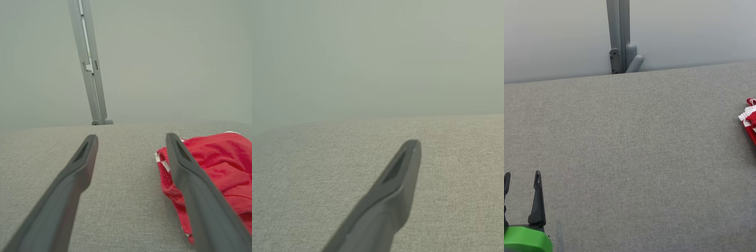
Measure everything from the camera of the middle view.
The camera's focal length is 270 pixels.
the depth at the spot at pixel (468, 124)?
42.0 centimetres
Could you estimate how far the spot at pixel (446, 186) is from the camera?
29.8 centimetres
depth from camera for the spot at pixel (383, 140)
41.8 centimetres
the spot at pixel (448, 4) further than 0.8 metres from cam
nope
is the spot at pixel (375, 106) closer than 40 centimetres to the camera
nope
